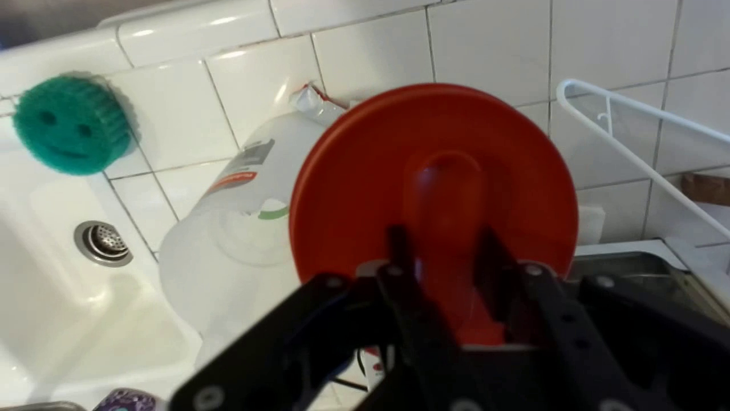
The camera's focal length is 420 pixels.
Can you estimate how wide the green scrubber actually is (cm)? Digits only.
10.2
Report the depth value at the round lid. (Unit: cm) Digits only.
15.7
Using depth, how far is the round lid at (348, 183) from the green scrubber at (71, 125) (cm)? Digits only.
40.1
How far back from the lens is the green scrubber (cm)? Digits only.
42.2
